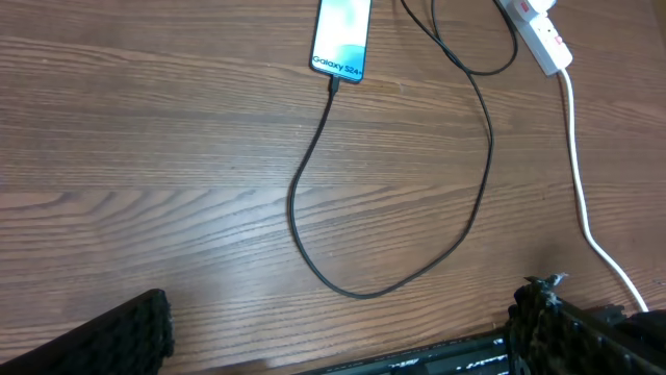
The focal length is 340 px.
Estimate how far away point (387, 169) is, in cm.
45.5
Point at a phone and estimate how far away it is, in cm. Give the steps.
Position in the image: (343, 20)
Edge pixels: (315, 35), (366, 41)
Size in pixels = √((366 − 315)² + (41 − 35)²) = 51 px
Actual size ≈ 7.4 cm
Distance = focal length × actual size ÷ size in pixels = 340 × 7.4 ÷ 51 = 49.3 cm
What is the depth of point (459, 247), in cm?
47.0
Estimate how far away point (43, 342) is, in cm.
29.8
